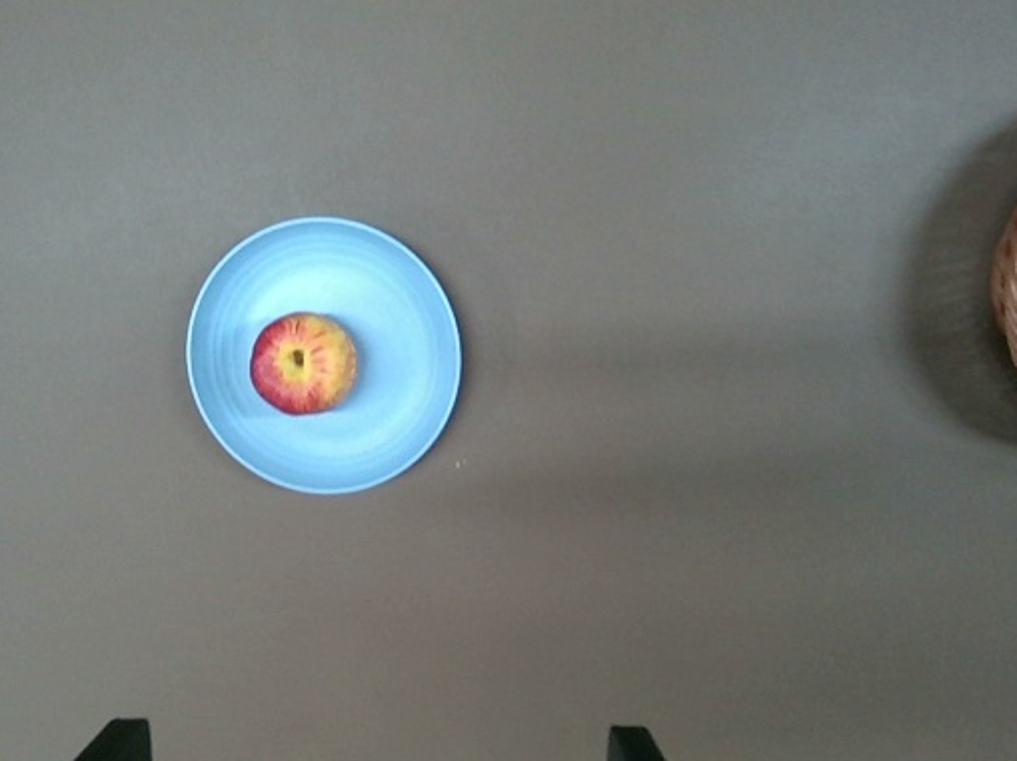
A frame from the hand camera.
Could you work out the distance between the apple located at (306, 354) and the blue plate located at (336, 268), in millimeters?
Approx. 80 mm.

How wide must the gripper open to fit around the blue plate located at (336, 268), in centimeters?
Approx. 20.0 cm.

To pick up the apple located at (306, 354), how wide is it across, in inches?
Approx. 2.8 in.

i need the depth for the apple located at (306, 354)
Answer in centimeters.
Approx. 52.2 cm.

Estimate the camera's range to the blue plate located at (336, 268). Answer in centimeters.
Approx. 56.0 cm.

